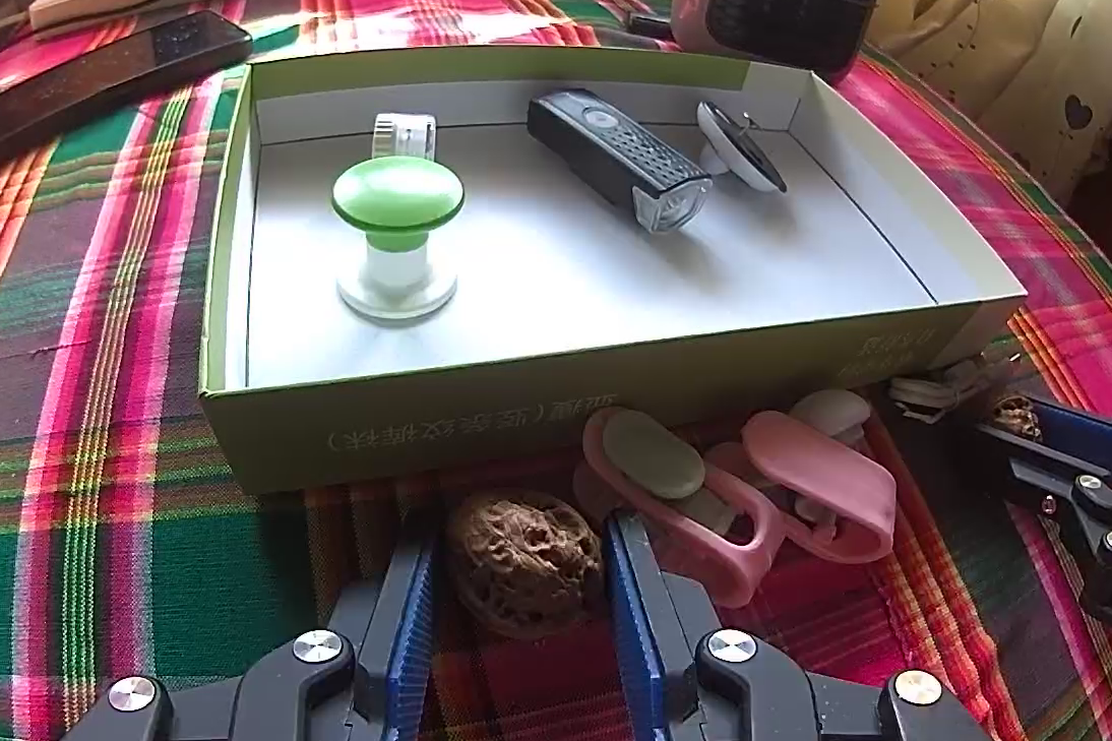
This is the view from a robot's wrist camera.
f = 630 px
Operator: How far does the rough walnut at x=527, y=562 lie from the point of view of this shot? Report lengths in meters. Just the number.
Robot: 0.100
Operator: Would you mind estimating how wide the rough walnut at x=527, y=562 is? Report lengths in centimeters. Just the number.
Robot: 2.7
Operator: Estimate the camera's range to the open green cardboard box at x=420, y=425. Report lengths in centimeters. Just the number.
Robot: 12.0
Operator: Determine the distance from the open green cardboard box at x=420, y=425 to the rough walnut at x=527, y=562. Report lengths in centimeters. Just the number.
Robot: 3.6
